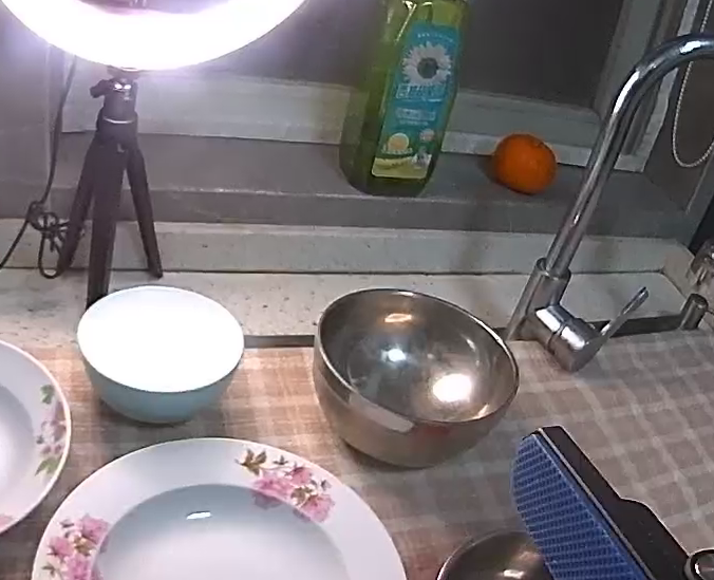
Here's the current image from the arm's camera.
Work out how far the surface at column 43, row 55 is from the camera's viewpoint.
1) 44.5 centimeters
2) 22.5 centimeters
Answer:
1)
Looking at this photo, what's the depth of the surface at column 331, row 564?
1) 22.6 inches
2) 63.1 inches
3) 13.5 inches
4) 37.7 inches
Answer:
3)
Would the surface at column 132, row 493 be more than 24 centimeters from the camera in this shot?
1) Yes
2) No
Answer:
1)
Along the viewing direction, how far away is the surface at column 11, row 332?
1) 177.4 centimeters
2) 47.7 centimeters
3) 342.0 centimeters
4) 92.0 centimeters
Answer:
2)
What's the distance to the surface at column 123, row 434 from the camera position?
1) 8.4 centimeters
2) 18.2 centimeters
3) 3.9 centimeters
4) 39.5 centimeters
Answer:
4)
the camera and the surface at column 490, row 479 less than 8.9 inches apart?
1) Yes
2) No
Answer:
2)
